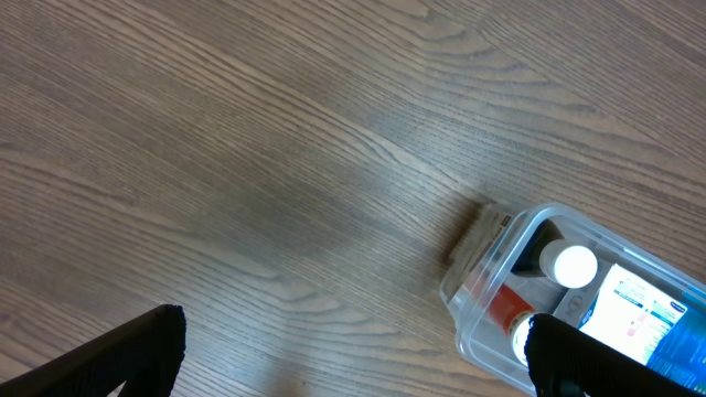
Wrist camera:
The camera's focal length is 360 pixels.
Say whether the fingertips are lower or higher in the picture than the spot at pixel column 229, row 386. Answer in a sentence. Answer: The fingertips are higher in the picture.
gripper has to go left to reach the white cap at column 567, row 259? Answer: No
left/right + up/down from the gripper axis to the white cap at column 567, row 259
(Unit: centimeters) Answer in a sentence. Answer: In the gripper's own frame, pointing the fingers straight at the white cap at column 567, row 259 calls for a shift of 14.1 cm right and 6.7 cm down.
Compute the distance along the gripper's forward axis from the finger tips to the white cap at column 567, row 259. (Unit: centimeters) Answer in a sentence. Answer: Along the tool axis, the white cap at column 567, row 259 sits beyond the tool tip by 12.4 cm.
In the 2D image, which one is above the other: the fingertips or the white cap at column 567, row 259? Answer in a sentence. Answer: In the 2D image, the white cap at column 567, row 259 is above the fingertips.
